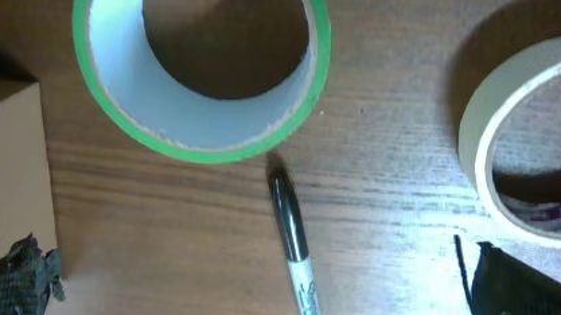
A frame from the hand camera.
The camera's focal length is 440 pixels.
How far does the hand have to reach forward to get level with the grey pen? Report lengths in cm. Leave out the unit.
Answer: 10.6
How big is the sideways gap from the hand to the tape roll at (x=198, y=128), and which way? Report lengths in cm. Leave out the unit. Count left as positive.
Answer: 2.6
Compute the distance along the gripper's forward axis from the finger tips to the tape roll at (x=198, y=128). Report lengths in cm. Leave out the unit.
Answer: 8.7
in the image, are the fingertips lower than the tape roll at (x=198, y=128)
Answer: yes
